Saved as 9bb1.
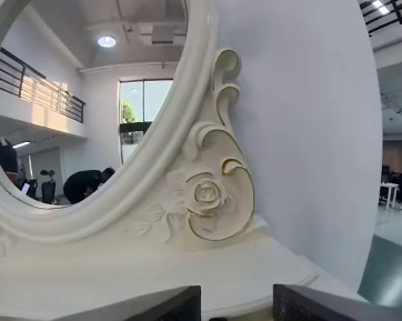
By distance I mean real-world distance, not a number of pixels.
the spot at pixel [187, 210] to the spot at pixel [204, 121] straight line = 0.137 m.
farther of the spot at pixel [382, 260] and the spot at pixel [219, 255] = The spot at pixel [382, 260].
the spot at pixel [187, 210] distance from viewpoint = 0.251 m.
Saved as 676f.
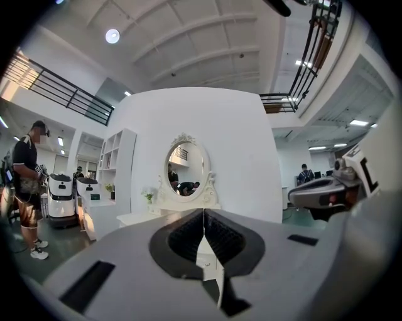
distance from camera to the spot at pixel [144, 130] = 1.397 m.
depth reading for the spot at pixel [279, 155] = 2.977 m.
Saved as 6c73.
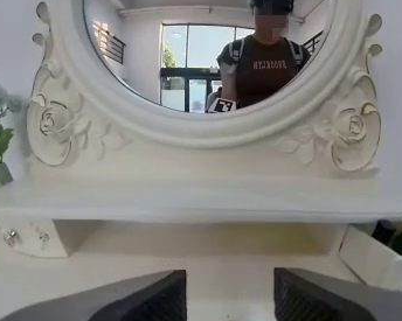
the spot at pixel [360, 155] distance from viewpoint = 0.252 m.
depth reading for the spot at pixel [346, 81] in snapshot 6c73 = 0.221 m.
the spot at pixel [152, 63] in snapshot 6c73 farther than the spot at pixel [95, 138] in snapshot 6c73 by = 4.084 m.
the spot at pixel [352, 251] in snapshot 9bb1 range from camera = 0.367 m.
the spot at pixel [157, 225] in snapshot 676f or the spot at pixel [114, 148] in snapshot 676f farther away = The spot at pixel [114, 148] in snapshot 676f.
